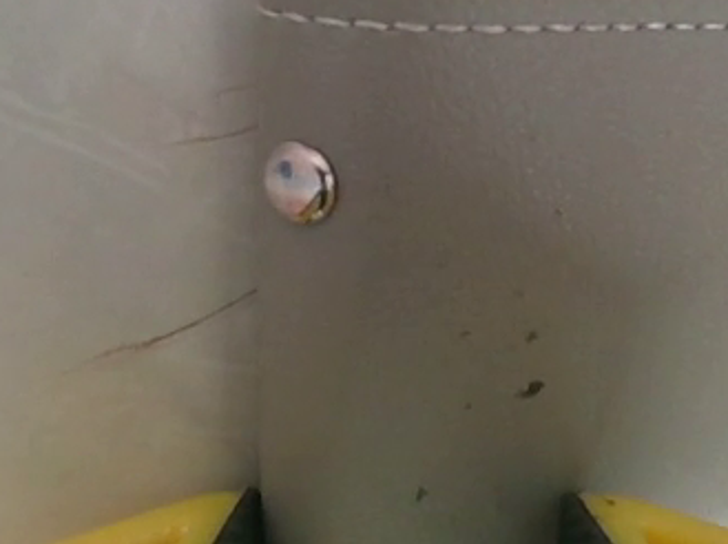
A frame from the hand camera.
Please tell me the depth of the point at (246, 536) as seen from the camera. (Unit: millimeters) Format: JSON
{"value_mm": 86}
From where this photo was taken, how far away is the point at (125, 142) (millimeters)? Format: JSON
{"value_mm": 75}
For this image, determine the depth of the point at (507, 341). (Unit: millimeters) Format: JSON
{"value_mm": 78}
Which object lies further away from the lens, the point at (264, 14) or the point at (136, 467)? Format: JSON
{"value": "point at (136, 467)"}
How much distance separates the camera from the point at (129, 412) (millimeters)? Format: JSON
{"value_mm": 86}
